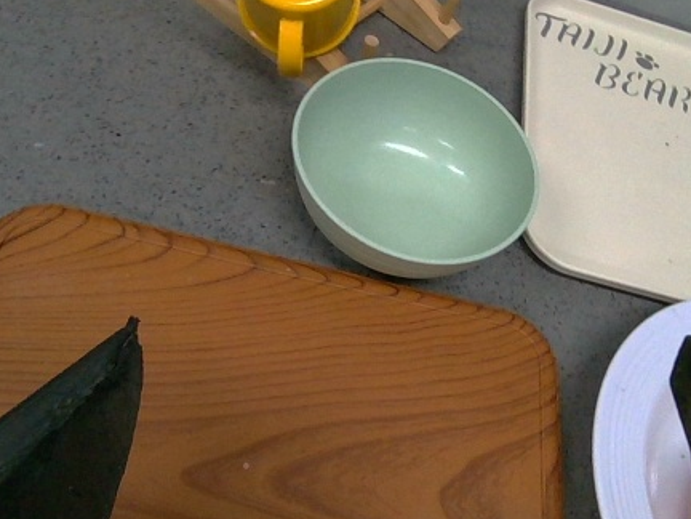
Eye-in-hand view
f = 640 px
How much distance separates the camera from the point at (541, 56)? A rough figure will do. 50 cm
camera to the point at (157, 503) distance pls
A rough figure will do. 27 cm
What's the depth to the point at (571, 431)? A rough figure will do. 34 cm
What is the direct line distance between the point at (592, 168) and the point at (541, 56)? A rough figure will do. 11 cm
